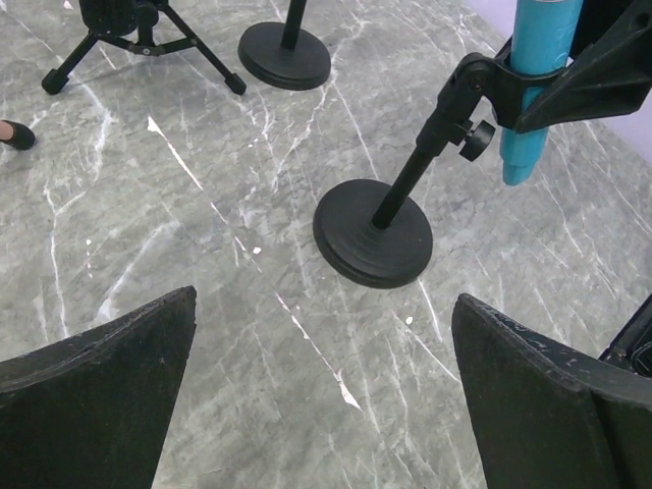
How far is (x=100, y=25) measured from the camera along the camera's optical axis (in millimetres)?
333

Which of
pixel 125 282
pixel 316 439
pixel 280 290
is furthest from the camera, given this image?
pixel 280 290

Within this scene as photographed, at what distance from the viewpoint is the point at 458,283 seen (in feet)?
1.351

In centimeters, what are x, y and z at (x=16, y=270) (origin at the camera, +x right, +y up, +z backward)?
(-21.8, -1.8, -31.6)

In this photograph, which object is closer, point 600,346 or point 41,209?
point 41,209

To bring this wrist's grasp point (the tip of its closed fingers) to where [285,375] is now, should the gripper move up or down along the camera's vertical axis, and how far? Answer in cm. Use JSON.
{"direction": "down", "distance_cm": 7.8}

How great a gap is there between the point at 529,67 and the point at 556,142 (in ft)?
1.290

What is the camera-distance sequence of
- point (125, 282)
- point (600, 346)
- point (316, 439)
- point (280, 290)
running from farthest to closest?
point (600, 346)
point (280, 290)
point (125, 282)
point (316, 439)

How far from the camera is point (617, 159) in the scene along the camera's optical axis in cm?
61.2

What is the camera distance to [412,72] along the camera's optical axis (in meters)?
0.588

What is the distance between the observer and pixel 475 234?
45.2 cm

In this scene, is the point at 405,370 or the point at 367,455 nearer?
the point at 367,455

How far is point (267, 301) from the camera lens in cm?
35.2

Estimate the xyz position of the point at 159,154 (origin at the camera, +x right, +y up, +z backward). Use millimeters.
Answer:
(-151, 82, -404)

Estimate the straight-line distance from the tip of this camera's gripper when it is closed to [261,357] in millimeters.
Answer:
194

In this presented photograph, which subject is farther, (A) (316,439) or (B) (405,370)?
(B) (405,370)

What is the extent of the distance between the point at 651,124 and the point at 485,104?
272mm

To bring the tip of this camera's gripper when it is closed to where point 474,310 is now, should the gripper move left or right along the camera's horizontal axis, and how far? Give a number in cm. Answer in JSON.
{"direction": "right", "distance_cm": 4.3}

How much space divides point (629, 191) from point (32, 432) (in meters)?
0.688

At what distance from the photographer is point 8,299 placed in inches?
11.95

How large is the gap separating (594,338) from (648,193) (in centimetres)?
29.7

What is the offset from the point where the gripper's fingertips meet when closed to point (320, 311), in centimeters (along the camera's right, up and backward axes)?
(-0.3, -3.6, -21.0)

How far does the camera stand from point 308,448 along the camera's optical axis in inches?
11.79

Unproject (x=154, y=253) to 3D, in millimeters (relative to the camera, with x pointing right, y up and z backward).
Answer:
(-135, -7, -350)

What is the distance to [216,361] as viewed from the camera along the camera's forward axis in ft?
1.039

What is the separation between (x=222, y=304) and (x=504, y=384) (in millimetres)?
270

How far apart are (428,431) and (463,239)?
197 mm
